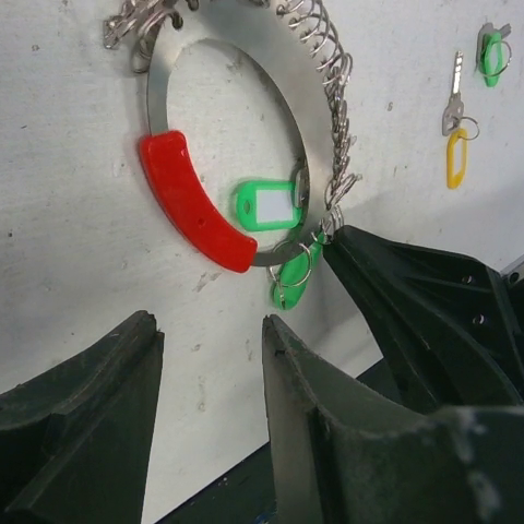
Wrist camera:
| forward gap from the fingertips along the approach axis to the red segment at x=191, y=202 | 5.3 centimeters |
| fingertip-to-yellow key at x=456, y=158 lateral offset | Right 17.6 centimeters |
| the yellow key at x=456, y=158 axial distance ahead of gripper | 20.5 centimeters |
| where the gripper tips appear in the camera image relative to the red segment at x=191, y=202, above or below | Below |
